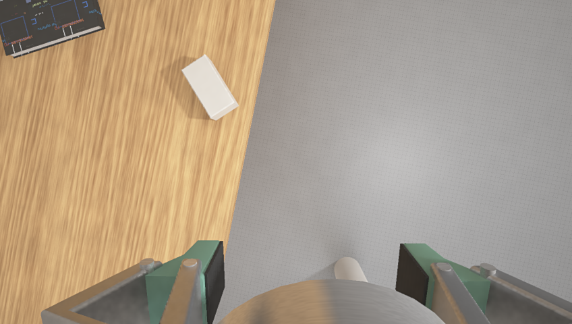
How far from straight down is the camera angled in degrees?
roughly 4°
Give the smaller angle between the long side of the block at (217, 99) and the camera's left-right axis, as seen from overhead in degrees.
roughly 58°
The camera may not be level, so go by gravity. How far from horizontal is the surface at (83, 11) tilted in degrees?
roughly 0°
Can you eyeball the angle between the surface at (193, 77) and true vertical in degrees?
roughly 90°
